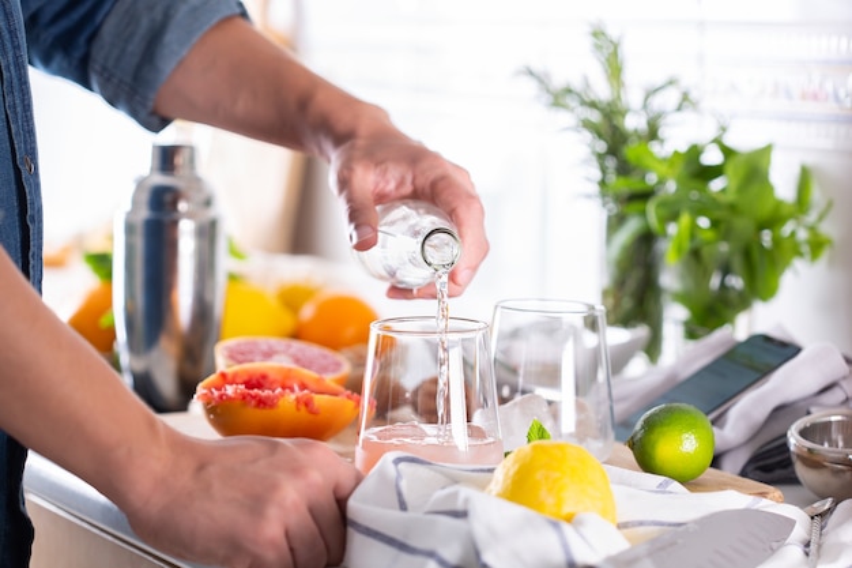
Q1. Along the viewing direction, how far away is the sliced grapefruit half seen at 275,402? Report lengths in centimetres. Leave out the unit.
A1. 126.7

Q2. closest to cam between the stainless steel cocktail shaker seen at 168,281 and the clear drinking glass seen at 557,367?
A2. clear drinking glass

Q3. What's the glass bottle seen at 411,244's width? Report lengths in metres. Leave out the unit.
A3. 0.062

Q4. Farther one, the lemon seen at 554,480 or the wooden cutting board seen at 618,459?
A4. wooden cutting board

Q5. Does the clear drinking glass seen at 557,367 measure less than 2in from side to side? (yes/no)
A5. No.

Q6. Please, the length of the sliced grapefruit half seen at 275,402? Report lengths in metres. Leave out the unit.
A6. 0.114

